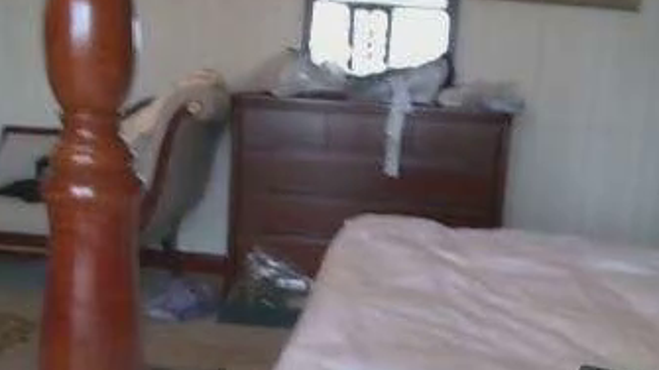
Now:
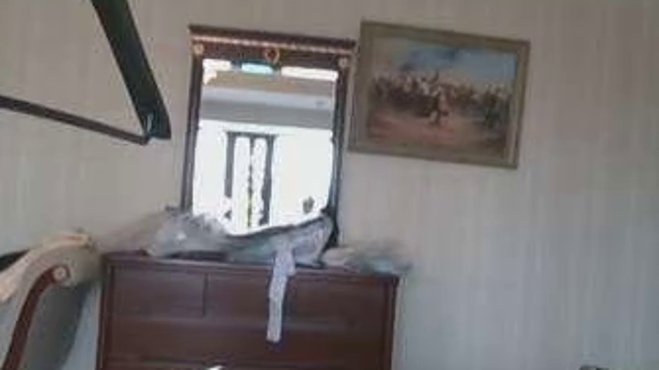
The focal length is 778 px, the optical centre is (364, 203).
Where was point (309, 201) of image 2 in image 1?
[426, 46]
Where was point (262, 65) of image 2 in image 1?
out of view
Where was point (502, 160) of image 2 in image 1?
[624, 2]
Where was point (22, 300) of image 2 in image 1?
[162, 133]
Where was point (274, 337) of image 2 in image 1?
[391, 172]
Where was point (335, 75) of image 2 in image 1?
out of view
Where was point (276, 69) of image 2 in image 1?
out of view
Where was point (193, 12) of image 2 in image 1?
out of view
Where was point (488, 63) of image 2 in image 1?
out of view
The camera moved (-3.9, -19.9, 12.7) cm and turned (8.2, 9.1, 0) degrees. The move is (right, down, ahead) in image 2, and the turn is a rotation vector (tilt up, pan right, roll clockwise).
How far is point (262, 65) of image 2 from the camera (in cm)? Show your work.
In image 1: out of view, so can't triangulate
Estimated depth ≈ 355.7 cm
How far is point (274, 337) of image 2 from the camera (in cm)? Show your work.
In image 1: (391, 172)
Lens distortion: small
With the camera's turn undone = (391, 172) rotated by (-8.2, -9.1, 0) degrees = (267, 284)
Disparity in y = 284 - 337 = -53 px
Pixels from centre = 284 - 203 = 81 px
Depth = (focal length × move down - pixels from centre × move ahead) / disparity = (778 × (-19.9) - 81 × 12.7) / (-53) = (-15482.2 - 1028.7) / (-53) = -16510.9 / (-53) = 311.5 cm
